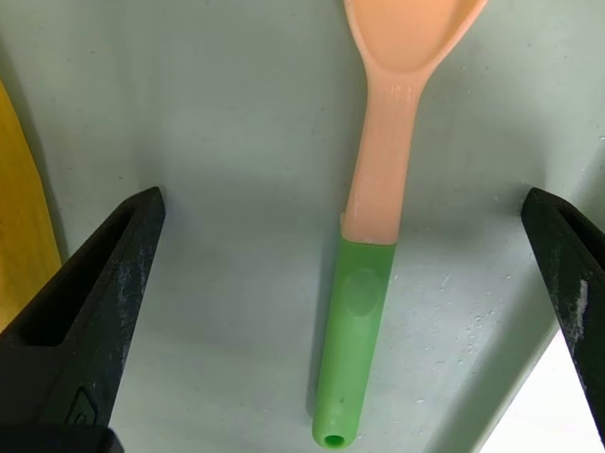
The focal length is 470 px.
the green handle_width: 0.5 inches
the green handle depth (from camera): 4.6 inches
